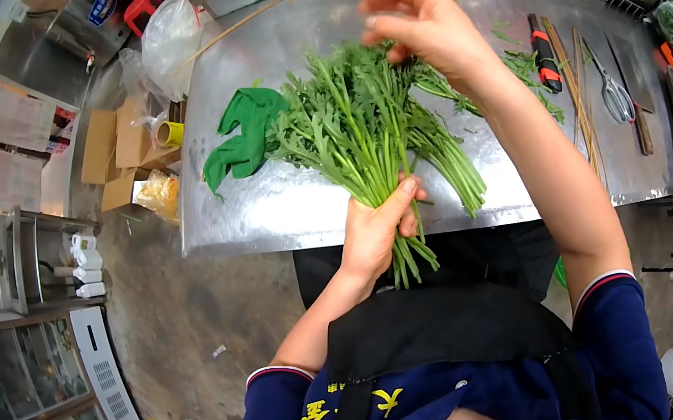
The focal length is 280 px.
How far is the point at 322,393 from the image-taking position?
7.99 inches

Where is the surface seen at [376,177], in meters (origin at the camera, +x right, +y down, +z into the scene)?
(0.038, -0.031, 0.263)

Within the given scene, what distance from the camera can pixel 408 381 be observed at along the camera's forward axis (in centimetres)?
19.4

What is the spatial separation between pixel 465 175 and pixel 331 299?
26.1 centimetres

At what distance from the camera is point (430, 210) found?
403 mm

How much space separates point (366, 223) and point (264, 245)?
250 mm

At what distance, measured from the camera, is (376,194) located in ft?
0.888

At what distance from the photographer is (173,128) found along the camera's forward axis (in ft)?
2.725

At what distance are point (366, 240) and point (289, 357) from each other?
193 mm

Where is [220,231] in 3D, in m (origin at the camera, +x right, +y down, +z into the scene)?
(-0.212, 0.038, 0.477)

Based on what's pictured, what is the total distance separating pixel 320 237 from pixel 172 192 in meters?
0.604

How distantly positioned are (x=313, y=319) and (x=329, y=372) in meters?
0.092

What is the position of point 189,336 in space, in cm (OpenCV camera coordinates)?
(-83.1, 68.7, 127.8)

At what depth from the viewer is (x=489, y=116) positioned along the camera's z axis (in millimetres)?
189

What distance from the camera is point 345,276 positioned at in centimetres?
27.6

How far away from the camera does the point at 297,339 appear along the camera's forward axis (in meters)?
0.318

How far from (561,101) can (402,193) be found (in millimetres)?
426

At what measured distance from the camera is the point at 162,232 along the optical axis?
4.600ft
